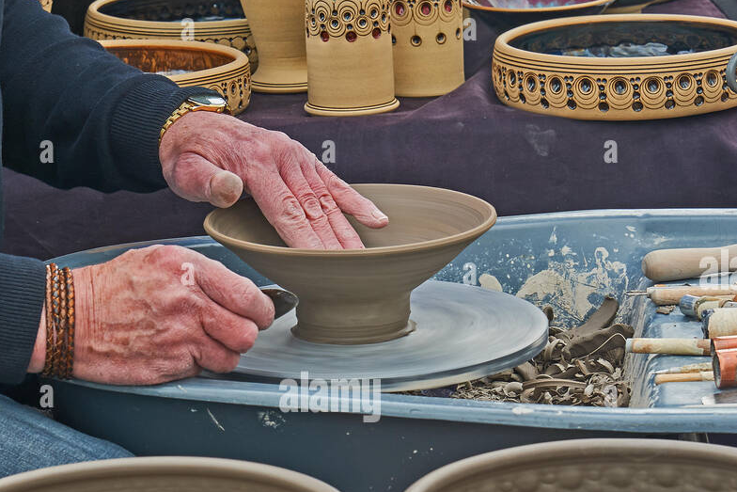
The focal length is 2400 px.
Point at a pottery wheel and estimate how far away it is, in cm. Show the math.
Location: (418, 355)
Endpoints: (235, 371), (546, 324)
Apparent size = sqrt((546 - 235)^2 + (371 - 324)^2) = 315 px
Physical size: about 24.5 cm
Distance = focal length * physical size / apparent size = 2400 * 24.5 / 315 = 186.7 cm
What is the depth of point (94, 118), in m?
2.10
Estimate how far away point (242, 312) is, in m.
1.80
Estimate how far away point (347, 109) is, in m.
2.37
